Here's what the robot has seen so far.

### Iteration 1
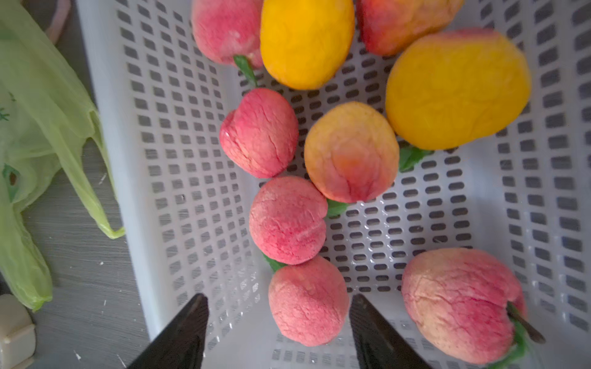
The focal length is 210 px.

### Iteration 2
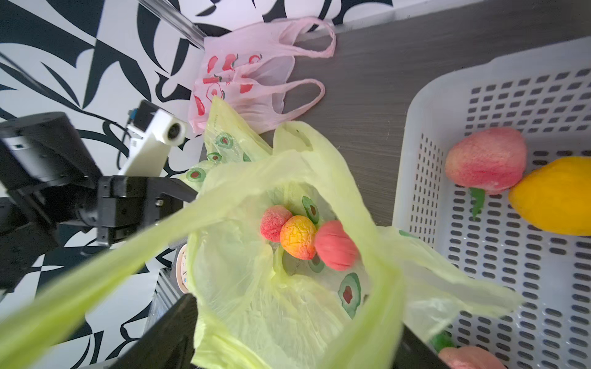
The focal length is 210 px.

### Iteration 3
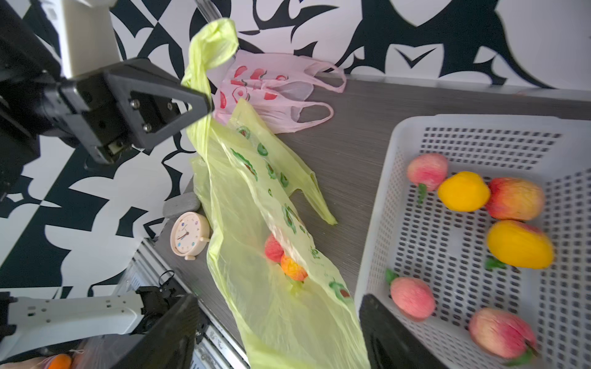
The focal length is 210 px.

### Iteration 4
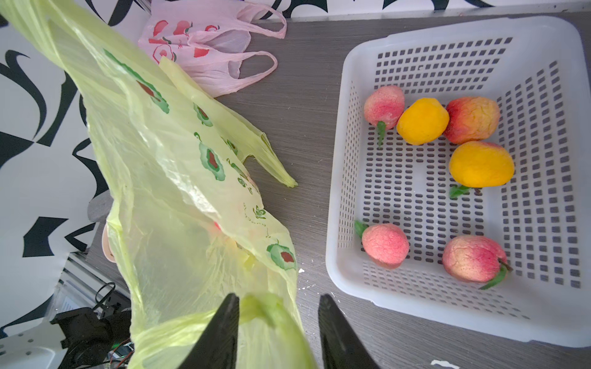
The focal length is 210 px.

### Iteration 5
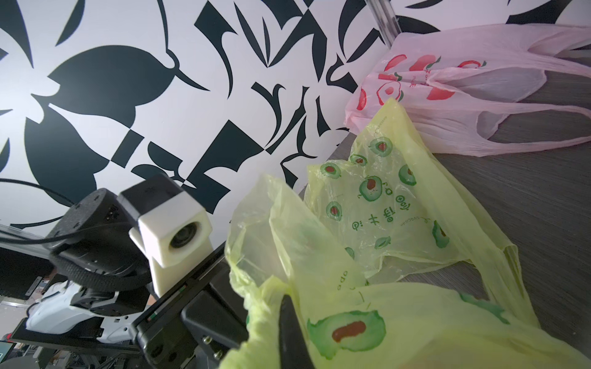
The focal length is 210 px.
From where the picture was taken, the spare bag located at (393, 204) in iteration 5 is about 42 centimetres away.
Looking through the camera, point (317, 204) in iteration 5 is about 52 centimetres away.
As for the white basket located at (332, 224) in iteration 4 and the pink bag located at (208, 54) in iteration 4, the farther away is the pink bag.
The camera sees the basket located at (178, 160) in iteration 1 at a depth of 15 centimetres.
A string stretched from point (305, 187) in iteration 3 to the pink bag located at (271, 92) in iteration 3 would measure 33 centimetres.
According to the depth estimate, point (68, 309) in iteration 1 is 33 centimetres from the camera.
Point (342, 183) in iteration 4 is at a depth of 30 centimetres.
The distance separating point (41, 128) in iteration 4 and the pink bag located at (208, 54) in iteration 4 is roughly 43 centimetres.
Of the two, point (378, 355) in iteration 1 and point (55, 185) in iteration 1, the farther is point (55, 185) in iteration 1.
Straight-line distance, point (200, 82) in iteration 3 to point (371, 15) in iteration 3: 47 centimetres.
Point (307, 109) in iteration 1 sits 19 centimetres from the camera.
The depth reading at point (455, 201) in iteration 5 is 31 centimetres.
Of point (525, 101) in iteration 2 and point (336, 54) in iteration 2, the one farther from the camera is point (336, 54) in iteration 2.
